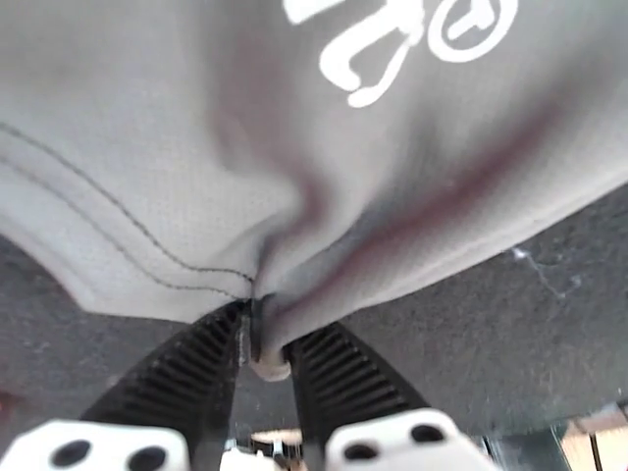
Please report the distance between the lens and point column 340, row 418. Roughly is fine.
About 4 in
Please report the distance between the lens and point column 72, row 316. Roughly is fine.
About 5 in
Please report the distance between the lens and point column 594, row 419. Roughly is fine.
About 7 in
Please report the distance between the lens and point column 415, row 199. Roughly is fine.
About 6 in
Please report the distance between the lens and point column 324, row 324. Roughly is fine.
About 6 in
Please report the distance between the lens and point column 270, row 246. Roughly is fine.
About 6 in
